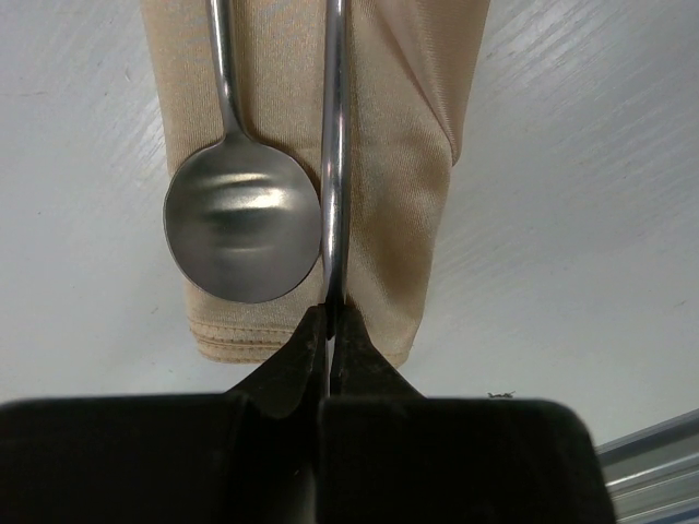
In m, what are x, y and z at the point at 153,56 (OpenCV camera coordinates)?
(-0.057, -0.061, 0.121)

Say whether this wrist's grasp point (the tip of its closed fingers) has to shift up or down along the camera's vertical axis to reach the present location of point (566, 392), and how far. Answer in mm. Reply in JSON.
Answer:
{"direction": "down", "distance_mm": 43}

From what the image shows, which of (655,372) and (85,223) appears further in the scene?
(655,372)

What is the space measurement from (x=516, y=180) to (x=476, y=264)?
3.5 centimetres

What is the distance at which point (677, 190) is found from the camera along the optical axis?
0.461 ft

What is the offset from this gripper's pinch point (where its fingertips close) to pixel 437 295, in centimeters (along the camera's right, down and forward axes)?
(4.0, -0.5, 2.0)

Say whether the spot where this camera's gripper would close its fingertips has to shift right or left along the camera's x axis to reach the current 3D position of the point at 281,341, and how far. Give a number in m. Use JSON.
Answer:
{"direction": "left", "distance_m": 0.021}

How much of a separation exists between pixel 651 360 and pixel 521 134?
129mm

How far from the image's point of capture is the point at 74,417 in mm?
33

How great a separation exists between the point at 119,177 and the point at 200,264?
4.4 centimetres

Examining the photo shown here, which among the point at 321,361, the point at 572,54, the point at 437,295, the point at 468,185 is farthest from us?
the point at 437,295

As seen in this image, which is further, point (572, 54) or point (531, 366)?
point (531, 366)

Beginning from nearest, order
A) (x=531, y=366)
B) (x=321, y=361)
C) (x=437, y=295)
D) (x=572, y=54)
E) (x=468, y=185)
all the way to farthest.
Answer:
(x=321, y=361), (x=572, y=54), (x=468, y=185), (x=437, y=295), (x=531, y=366)

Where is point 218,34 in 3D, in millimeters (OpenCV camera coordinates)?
(-35, -62, 112)

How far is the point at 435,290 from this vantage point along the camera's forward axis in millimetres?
168

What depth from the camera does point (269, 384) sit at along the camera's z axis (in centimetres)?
8.1

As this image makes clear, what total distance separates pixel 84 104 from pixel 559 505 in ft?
0.507

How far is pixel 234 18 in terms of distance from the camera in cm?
11.1

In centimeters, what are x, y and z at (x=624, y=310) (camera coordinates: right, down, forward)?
(11.0, 1.7, 17.2)

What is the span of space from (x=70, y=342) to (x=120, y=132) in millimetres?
110

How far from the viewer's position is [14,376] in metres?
0.207

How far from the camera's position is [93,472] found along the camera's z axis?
0.030 metres

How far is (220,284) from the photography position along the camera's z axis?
138mm

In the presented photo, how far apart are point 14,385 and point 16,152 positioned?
13.5cm

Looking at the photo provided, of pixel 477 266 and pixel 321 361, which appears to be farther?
pixel 477 266

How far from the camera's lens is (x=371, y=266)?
0.148 meters

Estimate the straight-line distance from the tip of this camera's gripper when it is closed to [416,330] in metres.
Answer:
0.038
